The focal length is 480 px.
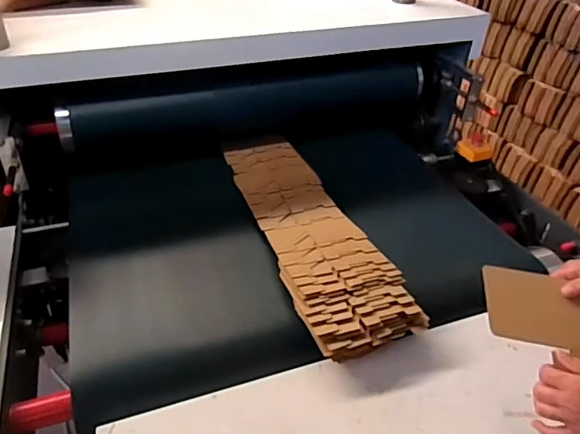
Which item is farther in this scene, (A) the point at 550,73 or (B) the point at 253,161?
(A) the point at 550,73

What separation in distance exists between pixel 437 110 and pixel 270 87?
1.784 feet

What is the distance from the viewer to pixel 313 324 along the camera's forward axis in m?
0.876

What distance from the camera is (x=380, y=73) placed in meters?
1.487

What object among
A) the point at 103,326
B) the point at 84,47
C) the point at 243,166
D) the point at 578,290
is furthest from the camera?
the point at 243,166

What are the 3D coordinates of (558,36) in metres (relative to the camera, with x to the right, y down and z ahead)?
(1.325, -0.900, 2.432)

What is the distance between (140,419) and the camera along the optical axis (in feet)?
2.593

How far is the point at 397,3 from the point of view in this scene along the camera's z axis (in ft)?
4.841

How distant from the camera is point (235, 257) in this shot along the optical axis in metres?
1.069

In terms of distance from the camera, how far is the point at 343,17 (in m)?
1.408

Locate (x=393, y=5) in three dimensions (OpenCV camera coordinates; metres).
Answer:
(0.318, -0.662, 1.477)

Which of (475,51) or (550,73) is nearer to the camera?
(475,51)

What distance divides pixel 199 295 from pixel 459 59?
1.051m

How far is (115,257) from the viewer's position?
106.1 cm

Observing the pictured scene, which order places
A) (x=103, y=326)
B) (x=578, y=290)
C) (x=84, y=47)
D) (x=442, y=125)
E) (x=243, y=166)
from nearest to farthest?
1. (x=578, y=290)
2. (x=103, y=326)
3. (x=84, y=47)
4. (x=243, y=166)
5. (x=442, y=125)

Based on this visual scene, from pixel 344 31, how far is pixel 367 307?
86.4 centimetres

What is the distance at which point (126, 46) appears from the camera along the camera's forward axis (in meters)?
1.221

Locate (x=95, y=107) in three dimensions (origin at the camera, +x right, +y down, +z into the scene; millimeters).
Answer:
(-501, -282, 1172)

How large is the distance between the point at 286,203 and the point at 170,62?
0.532 metres

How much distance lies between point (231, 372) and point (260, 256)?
0.832ft

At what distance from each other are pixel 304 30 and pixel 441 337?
0.936 metres

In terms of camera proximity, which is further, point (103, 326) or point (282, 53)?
point (282, 53)

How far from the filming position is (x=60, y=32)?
1138 mm
